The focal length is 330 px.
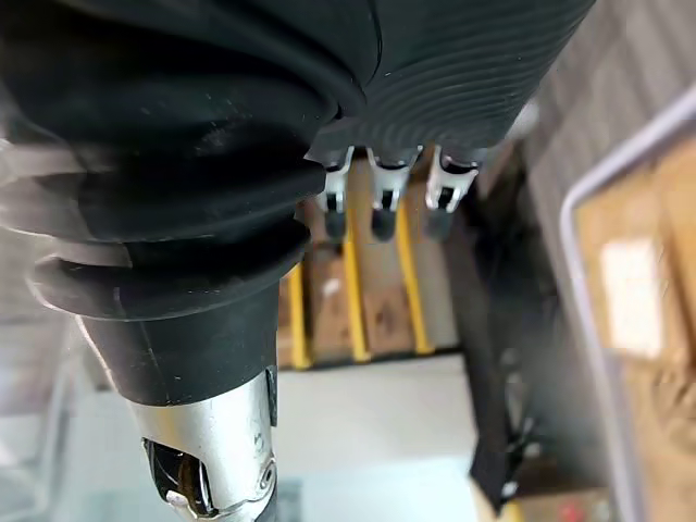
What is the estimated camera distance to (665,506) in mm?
382

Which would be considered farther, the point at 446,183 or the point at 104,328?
the point at 446,183

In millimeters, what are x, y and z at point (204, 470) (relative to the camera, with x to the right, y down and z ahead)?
(-31, 45, 76)

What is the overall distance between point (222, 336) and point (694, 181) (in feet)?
1.35

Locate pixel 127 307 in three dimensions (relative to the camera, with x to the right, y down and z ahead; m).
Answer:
(-0.036, 0.005, 0.056)

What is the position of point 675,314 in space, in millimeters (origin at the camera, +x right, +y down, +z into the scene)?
(348, 40, 335)

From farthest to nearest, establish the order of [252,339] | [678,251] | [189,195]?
[678,251]
[252,339]
[189,195]

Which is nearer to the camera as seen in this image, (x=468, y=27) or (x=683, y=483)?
(x=468, y=27)

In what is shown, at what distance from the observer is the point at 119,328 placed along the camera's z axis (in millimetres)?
61

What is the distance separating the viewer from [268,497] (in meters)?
0.08

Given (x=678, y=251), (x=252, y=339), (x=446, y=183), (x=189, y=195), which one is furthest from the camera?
(x=678, y=251)

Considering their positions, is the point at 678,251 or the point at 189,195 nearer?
the point at 189,195

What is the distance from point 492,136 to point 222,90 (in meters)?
0.08

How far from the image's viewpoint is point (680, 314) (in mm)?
331

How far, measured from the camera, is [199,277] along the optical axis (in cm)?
5.5

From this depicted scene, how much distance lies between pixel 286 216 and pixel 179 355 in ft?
0.11

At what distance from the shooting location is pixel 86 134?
0.151ft

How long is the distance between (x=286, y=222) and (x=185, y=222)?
2.2 cm

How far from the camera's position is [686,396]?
0.33 meters

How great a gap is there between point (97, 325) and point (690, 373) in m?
0.49

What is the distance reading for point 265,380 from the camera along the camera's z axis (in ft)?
0.26

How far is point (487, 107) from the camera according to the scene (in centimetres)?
7.2
